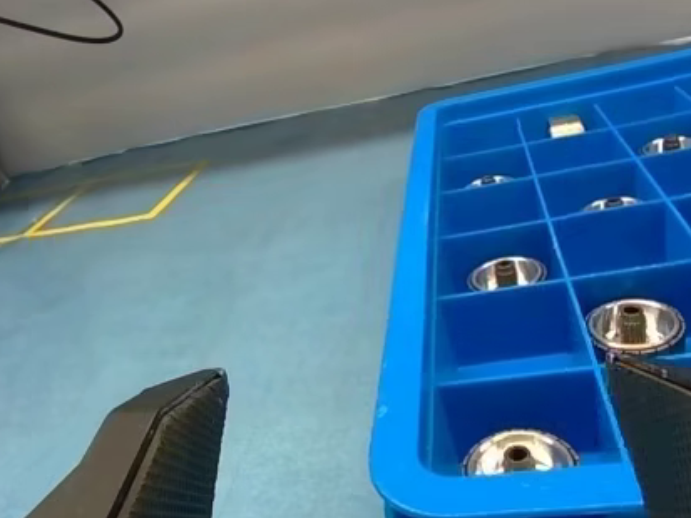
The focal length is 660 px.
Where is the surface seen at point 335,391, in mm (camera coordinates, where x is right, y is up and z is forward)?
(-4, -59, 291)

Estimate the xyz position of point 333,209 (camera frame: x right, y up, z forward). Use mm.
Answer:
(-8, 35, 485)

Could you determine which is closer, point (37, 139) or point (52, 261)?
point (52, 261)

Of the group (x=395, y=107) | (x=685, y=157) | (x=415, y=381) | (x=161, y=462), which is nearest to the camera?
(x=161, y=462)

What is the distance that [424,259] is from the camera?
247 mm

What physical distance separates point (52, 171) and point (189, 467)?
0.810 m

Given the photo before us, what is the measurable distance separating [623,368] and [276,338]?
0.842 ft

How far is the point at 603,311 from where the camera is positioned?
0.244 meters

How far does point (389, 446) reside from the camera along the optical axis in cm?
16.5

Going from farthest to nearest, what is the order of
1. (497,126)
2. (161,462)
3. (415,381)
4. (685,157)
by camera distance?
(497,126) > (685,157) > (415,381) > (161,462)

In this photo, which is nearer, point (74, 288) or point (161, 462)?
point (161, 462)

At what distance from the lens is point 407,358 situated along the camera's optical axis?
0.197 m

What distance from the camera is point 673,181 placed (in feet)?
1.060

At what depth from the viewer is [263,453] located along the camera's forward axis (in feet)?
0.869

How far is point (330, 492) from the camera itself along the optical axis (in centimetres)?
23.6

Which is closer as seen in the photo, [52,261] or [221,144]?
[52,261]

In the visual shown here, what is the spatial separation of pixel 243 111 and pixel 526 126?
425mm

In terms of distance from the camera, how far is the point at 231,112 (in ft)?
2.528

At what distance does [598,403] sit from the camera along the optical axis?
203mm

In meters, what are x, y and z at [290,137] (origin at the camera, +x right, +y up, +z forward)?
(-0.056, 0.124, 0.688)

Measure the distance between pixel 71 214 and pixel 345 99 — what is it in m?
0.314

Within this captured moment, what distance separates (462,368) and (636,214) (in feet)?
0.336

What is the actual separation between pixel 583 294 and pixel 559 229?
5.0 centimetres
